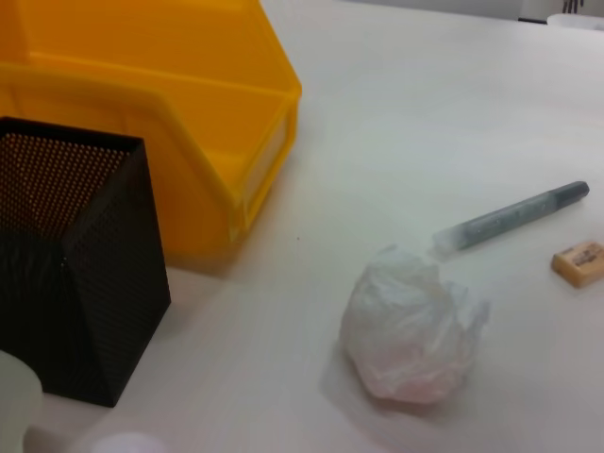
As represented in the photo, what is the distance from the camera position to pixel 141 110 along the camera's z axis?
0.279 m

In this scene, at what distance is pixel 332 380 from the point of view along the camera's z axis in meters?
0.291

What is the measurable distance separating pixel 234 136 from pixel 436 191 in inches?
6.02

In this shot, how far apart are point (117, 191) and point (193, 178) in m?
0.063

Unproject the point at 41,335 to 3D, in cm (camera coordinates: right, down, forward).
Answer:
(-10.8, 4.5, 24.6)

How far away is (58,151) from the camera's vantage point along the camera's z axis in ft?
0.890

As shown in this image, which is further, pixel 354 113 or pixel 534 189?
pixel 354 113

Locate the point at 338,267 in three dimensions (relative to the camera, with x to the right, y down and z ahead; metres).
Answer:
(0.027, 0.024, 0.354)

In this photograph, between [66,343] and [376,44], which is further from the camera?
[376,44]

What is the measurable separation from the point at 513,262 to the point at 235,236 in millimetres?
174

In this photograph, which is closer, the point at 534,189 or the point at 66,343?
the point at 66,343

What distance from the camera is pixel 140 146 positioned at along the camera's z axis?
25.3 centimetres

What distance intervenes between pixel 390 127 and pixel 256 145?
0.177 meters

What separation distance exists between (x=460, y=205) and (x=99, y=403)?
265 mm

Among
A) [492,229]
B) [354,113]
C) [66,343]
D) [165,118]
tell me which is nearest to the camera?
[66,343]

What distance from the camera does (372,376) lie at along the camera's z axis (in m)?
0.279

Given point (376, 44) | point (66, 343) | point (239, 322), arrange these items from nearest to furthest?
point (66, 343)
point (239, 322)
point (376, 44)

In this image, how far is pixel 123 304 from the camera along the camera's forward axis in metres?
0.264

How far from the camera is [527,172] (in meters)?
0.438

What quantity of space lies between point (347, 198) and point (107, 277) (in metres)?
0.207

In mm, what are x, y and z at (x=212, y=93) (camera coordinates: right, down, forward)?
(-59, -96, 409)

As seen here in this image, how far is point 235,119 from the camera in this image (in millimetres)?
417

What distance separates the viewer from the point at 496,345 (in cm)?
31.0
